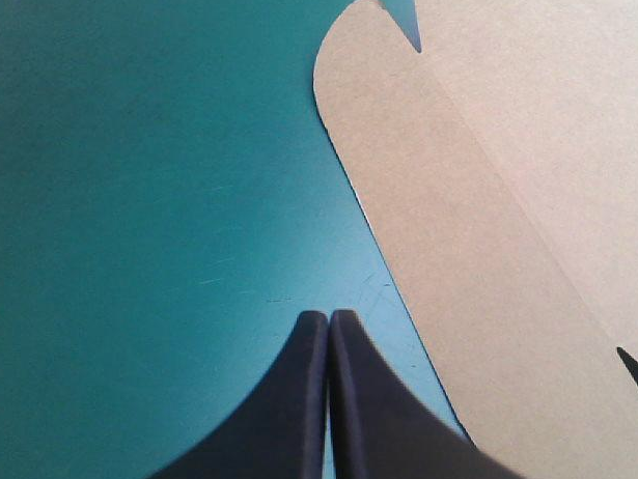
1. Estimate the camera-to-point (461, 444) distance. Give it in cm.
7.0 cm
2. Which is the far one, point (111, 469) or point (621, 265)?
point (621, 265)
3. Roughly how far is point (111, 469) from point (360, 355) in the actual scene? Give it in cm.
25.1 cm
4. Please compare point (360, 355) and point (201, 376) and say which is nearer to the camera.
point (360, 355)
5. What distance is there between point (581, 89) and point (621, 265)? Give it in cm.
16.1 cm
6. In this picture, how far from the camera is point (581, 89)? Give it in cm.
42.7 cm
